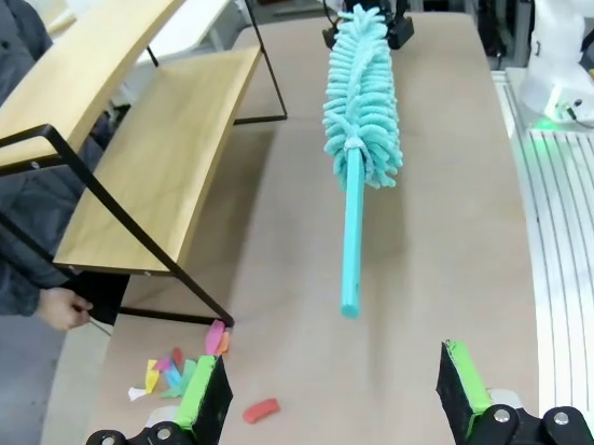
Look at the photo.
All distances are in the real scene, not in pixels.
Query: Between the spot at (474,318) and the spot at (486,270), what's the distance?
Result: 69 mm.
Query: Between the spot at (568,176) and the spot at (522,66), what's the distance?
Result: 1592 mm.
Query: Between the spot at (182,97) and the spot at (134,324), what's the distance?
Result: 353 mm.
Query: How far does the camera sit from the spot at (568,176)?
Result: 667 mm.
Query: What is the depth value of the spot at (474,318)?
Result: 436 mm.
